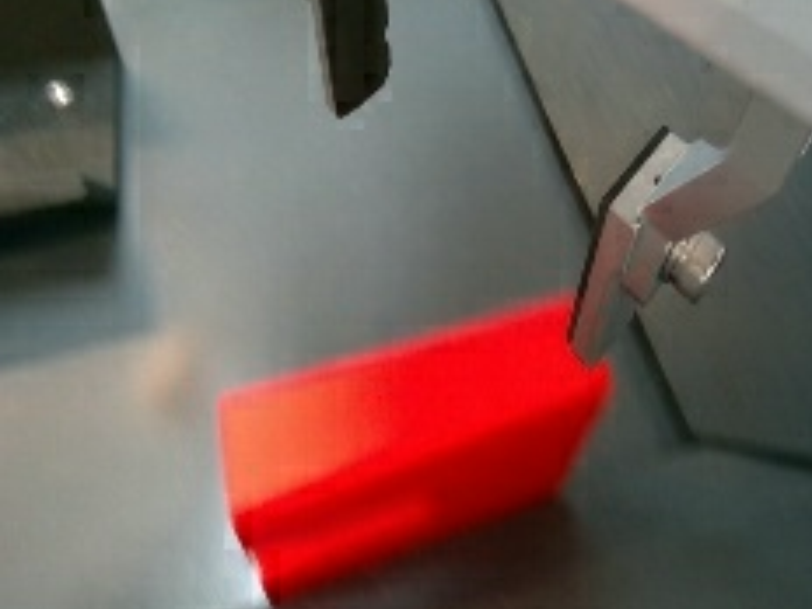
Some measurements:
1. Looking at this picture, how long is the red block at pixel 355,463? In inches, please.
Looks like 3.9 inches.
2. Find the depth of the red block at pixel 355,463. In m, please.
Close to 0.132 meters.
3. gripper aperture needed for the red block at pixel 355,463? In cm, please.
I'd put it at 5.8 centimeters.
